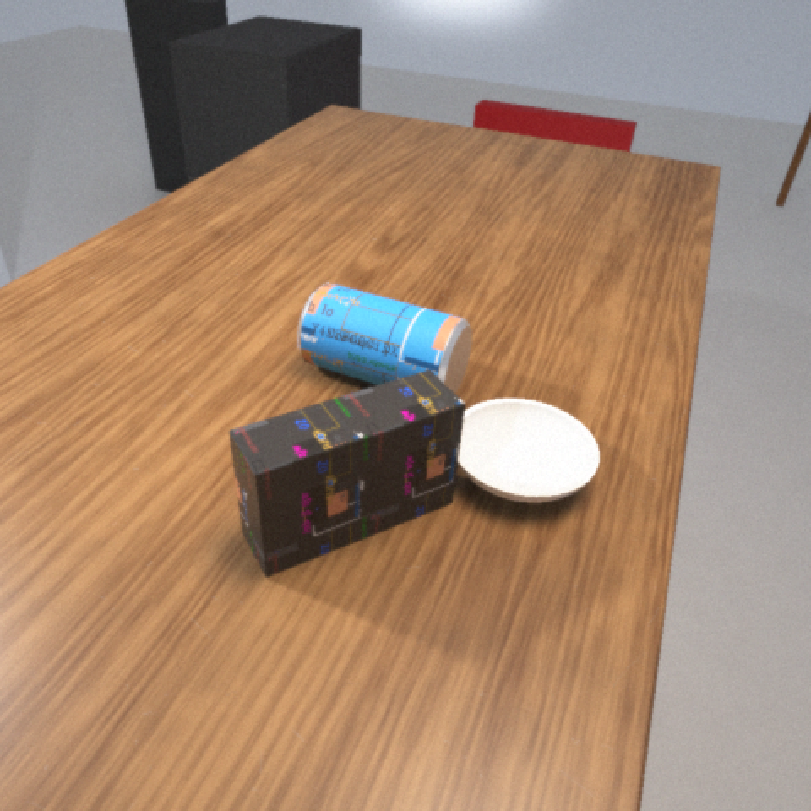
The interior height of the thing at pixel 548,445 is 2.0cm.
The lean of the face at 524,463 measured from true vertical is 90 deg.
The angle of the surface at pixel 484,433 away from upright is 49 deg.
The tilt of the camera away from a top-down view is 52 deg.
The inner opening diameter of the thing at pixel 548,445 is 9.1cm.
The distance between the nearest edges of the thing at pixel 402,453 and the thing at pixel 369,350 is 5.3cm.
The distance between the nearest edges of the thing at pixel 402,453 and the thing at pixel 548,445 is 0.8cm.
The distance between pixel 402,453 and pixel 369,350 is 13.4cm.
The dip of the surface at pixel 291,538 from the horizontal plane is 90 deg.
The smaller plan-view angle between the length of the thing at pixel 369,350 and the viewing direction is 68 deg.
